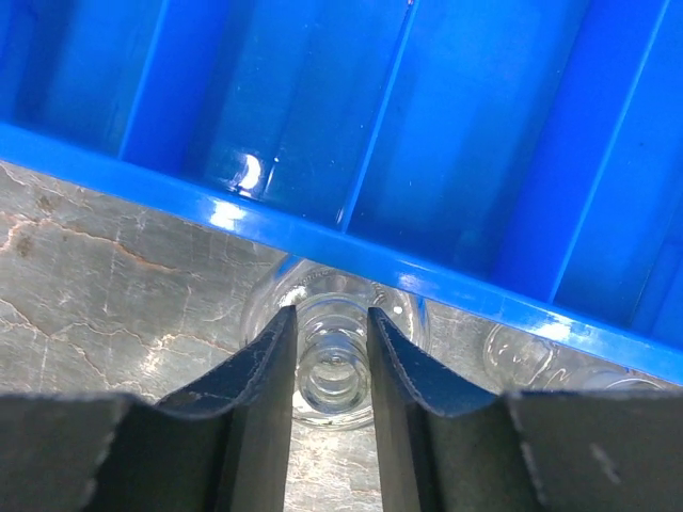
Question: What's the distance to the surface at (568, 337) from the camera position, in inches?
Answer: about 5.3 in

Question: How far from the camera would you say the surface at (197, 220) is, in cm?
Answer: about 12.5 cm

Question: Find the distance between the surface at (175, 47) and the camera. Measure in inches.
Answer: about 6.1 in

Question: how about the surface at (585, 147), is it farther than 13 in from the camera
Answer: no

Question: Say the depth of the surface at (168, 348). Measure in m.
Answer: about 0.214 m

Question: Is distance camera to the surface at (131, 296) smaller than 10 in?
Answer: yes

